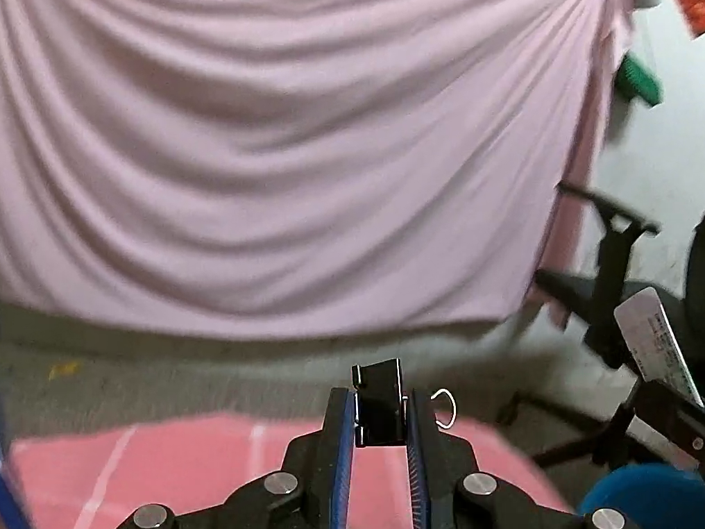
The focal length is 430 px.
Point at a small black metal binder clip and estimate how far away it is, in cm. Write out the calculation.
Pixel: (380, 398)
Edges: (377, 363), (382, 446)
Size in the image = sqrt((382 - 377)^2 + (446 - 363)^2) = 83 px
True size ≈ 2.4 cm
Depth = focal length * true size / size in the image = 430 * 2.4 / 83 = 12.4 cm
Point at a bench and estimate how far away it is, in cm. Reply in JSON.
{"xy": [207, 471], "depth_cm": 25.3}
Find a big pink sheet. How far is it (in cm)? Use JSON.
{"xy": [262, 123], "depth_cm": 85.4}
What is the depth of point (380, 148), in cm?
94.1
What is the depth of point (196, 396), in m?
1.015
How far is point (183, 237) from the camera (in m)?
0.898
